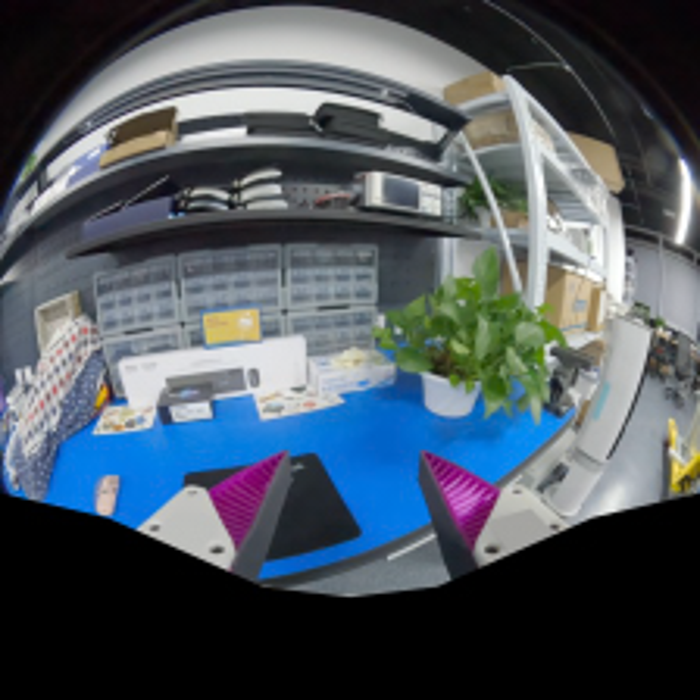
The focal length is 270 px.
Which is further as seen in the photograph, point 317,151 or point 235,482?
point 317,151

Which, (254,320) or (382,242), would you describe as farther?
(382,242)

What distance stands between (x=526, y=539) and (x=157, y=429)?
0.704 metres

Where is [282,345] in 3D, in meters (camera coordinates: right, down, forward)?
(-0.178, -0.010, 0.705)

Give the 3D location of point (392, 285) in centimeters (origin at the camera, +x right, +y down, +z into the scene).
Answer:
(16.1, -24.5, 103.5)

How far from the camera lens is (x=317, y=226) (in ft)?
2.784

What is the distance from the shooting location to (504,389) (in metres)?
0.419

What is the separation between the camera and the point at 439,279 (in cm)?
110.5

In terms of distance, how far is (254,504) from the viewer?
9.7 centimetres

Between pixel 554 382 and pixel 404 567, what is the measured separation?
3.443ft

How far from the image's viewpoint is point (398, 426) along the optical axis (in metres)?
0.584

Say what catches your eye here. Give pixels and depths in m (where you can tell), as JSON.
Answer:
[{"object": "blue mat", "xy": [370, 432], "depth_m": 0.562}, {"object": "leafy green plant", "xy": [476, 329]}]

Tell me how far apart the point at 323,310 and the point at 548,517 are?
76.5 cm

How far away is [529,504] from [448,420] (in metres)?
0.555

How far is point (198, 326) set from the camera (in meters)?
0.654

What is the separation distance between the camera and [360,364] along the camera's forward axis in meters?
0.749

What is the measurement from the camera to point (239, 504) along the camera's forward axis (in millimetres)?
94

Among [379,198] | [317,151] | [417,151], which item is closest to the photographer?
[379,198]
